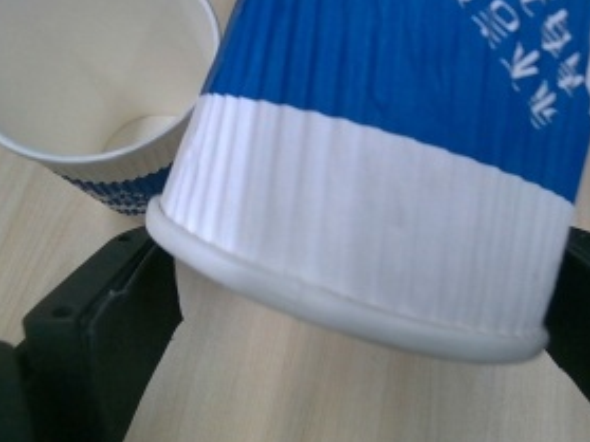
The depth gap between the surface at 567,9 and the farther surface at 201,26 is 88 millimetres.
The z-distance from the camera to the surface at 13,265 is 210 millimetres.
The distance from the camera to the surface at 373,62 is 68 millimetres.
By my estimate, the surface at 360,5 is 68 millimetres from the camera.
